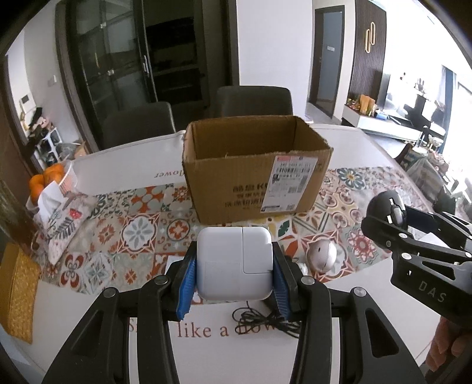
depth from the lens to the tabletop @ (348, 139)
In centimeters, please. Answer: around 59.5 cm
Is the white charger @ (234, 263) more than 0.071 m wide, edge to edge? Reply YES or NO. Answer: NO
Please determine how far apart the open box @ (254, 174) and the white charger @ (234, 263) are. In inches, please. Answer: around 7.5 in
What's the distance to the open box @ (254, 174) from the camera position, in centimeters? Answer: around 26.9 cm
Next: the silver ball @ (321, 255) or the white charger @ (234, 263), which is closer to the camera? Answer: the white charger
